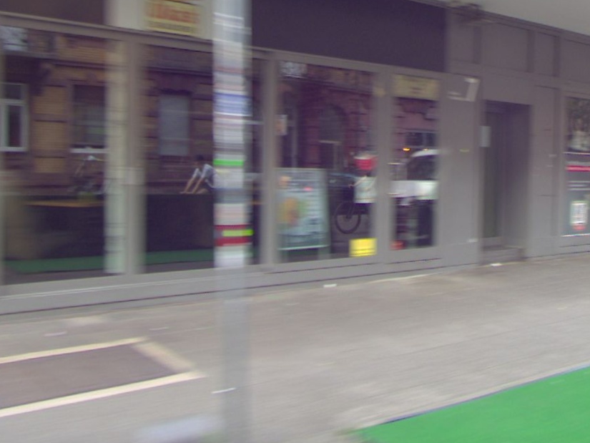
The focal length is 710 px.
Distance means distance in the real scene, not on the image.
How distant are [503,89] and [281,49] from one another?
3.70 metres

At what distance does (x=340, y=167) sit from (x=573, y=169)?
12.0 feet

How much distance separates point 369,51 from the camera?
26.8 ft

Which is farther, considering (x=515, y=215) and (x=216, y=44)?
(x=515, y=215)

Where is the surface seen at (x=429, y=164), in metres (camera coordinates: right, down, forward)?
(1.79, -0.73, 9.27)

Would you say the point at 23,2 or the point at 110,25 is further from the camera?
the point at 110,25

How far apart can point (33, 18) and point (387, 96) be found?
5486 mm

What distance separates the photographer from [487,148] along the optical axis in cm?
1102

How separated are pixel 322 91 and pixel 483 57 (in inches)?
123

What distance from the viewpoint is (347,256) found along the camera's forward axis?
26.9 feet

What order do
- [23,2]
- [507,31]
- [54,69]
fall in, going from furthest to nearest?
[54,69], [507,31], [23,2]

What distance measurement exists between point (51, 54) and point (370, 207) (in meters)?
5.88

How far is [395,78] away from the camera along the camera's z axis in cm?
840

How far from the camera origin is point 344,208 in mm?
10391

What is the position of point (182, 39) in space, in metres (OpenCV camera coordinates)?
(-1.08, -1.70, 6.93)

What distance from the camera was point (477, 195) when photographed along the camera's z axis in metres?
11.2

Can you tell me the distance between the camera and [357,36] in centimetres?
807

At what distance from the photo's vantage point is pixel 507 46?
9621 mm

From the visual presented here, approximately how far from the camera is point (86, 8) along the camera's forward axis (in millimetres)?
6352

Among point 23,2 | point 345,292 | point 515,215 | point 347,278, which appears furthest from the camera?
point 515,215

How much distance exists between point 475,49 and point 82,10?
5.22 meters

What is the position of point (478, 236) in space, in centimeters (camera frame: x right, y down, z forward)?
(293, 23, 1117)

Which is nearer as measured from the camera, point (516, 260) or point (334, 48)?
point (334, 48)
